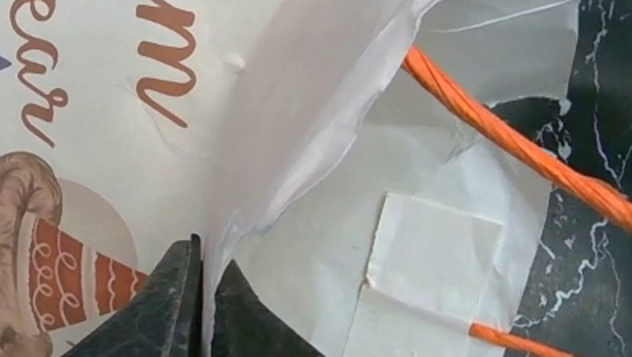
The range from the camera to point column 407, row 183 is 12.5 inches.
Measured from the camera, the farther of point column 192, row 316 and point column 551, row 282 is point column 551, row 282.
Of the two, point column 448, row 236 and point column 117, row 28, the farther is point column 448, row 236.
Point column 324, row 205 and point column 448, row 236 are 2.4 inches apart.
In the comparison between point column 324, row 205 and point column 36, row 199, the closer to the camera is point column 36, row 199.
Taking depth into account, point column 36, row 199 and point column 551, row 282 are 9.4 inches apart.
